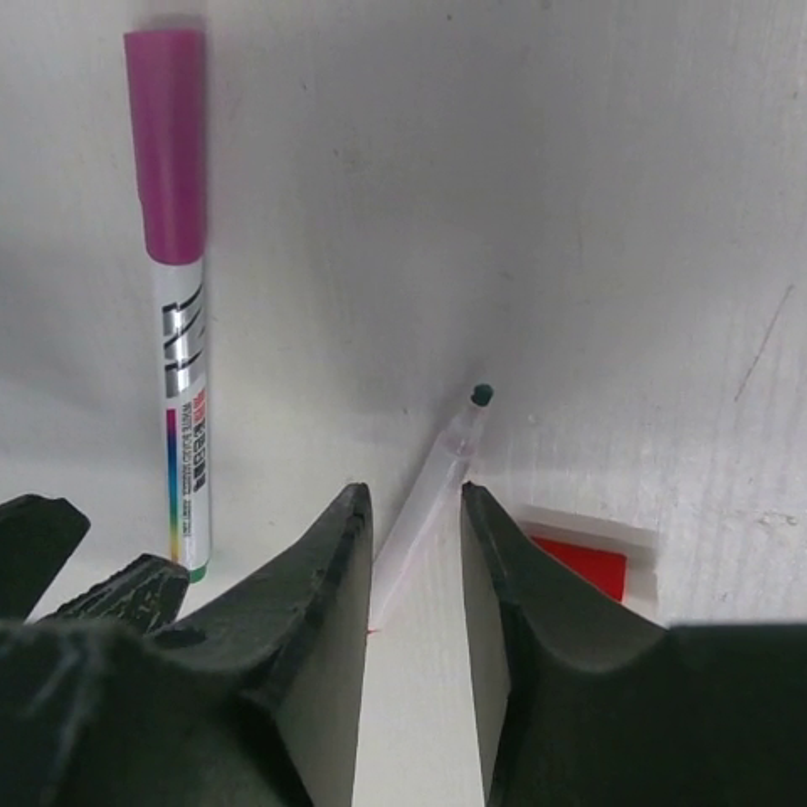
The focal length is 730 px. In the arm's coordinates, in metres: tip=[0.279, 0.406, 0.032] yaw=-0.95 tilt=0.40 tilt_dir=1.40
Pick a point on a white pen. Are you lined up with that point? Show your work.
White pen: at (456, 446)
Where the gripper would land: (434, 462)
Error right in the image ≈ 0.005 m
Error up in the image ≈ 0.007 m
Image right, in the arm's axes = (cos(yaw), sin(yaw)) = (cos(-0.95), sin(-0.95)) = (0.582, -0.813)
Image up, in the arm's axes = (-sin(yaw), cos(yaw)) = (0.813, 0.582)
Move = error right × image right + error up × image up = 0.005 × (0.582, -0.813) + 0.007 × (0.813, 0.582) = (0.009, 0.000) m
Target = tip + move = (0.279, 0.406) + (0.009, 0.000) = (0.288, 0.406) m
Length of the move = √(0.009² + 0.000²) = 0.009 m
Lined up (within 0.02 m)? 0.009 < 0.02, so yes
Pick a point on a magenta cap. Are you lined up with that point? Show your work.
Magenta cap: at (163, 51)
Where the gripper would land: (434, 462)
Error right in the image ≈ -0.042 m
Error up in the image ≈ 0.082 m
Image right, in the arm's axes = (cos(yaw), sin(yaw)) = (cos(-0.95), sin(-0.95)) = (0.582, -0.813)
Image up, in the arm's axes = (-sin(yaw), cos(yaw)) = (0.813, 0.582)
Move = error right × image right + error up × image up = -0.042 × (0.582, -0.813) + 0.082 × (0.813, 0.582) = (0.042, 0.082) m
Target = tip + move = (0.279, 0.406) + (0.042, 0.082) = (0.321, 0.488) m
Length of the move = √(0.042² + 0.082²) = 0.092 m
Lined up (within 0.02 m)? 0.092 ≥ 0.02, so no
